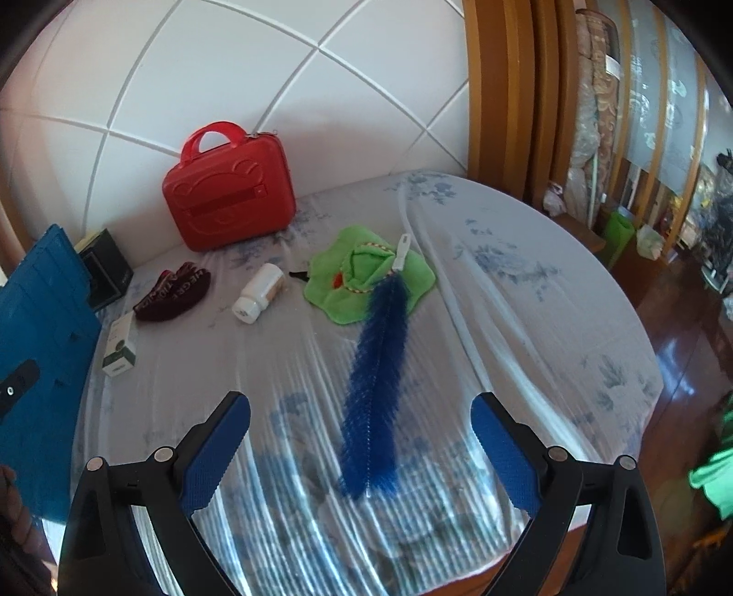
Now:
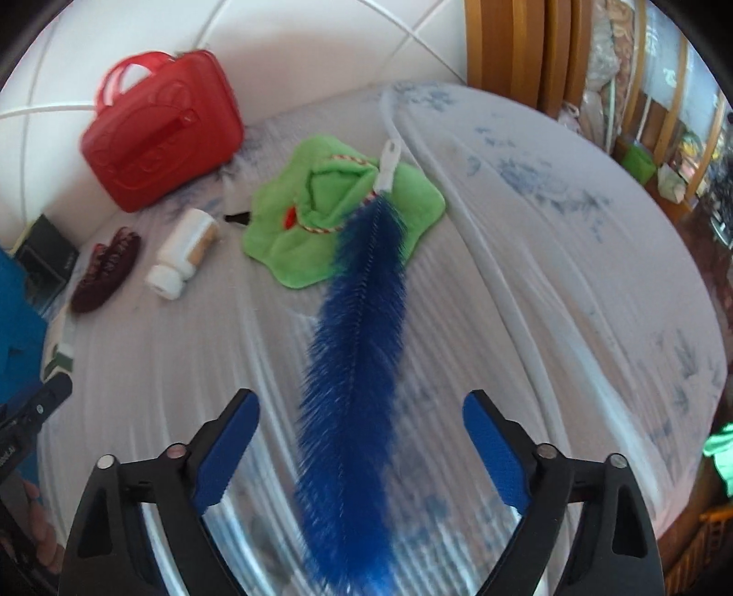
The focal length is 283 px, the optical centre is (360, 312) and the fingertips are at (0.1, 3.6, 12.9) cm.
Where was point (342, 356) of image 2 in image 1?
[371, 360]
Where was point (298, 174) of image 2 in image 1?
[343, 251]
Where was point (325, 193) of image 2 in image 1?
[362, 268]
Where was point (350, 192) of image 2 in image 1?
[378, 269]
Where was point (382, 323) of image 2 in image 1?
[394, 344]
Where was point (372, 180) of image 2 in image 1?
[391, 262]
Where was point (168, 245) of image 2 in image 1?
[251, 285]
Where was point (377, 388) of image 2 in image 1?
[390, 380]
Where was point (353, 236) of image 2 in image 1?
[378, 296]
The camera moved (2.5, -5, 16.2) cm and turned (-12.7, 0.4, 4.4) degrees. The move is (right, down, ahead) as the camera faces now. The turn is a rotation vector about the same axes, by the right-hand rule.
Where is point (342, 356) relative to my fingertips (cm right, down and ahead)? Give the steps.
In image 1: (371, 360)
Lens distortion: small
Without the rotation = (371, 360) rotated by (12.7, -0.4, -4.4) degrees = (370, 296)
Shift in y = 296 − 356 = -60 px
Pixels from centre = 296 − 312 = -16 px
Depth = (focal length × move down − pixels from centre × move ahead) ÷ shift = (283 × (-5) − (-16) × 16.2) ÷ (-60) = (-1415 − (-259.2)) ÷ (-60) = -1155.8 ÷ (-60) = 19.3 cm
Right of the camera = (x − centre x) × depth ÷ focal length = (342 − 360) × 19.3 ÷ 283 = -1.2 cm
Down from the camera = (y − centre y) × depth ÷ focal length = (356 − 312) × 19.3 ÷ 283 = 3.0 cm
From the fingertips = (right, down, depth) − fingertips = (-1.2, 3.0, 19.3) − (0.1, 3.6, 12.9) = (-1.3, -0.6, 6.4) cm
Is that point where the fingertips would close? no
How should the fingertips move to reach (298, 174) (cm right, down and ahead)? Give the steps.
In image 1: (343, 251)
Lens distortion: too large to triangulate
Depth by eye ≈ 29.3 cm
Right of the camera ≈ -7.1 cm
Down from the camera ≈ -15.9 cm
From the fingertips = (right, down, depth) − fingertips = (-7.1, -15.9, 29.3) − (0.1, 3.6, 12.9) = (-7.2, -19.5, 16.4) cm
Is that point where the fingertips would close? no
